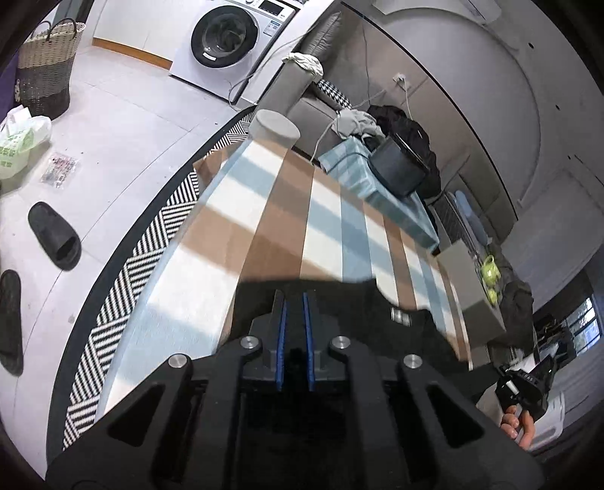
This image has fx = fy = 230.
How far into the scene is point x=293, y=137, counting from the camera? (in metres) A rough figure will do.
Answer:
About 1.3 metres.
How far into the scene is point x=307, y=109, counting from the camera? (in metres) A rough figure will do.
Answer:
About 1.5 metres.
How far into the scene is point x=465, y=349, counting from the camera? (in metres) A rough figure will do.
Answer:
About 0.5 metres.
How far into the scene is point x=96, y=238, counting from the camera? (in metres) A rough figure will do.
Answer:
About 0.6 metres.
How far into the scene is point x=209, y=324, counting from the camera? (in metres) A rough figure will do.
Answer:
About 0.2 metres.
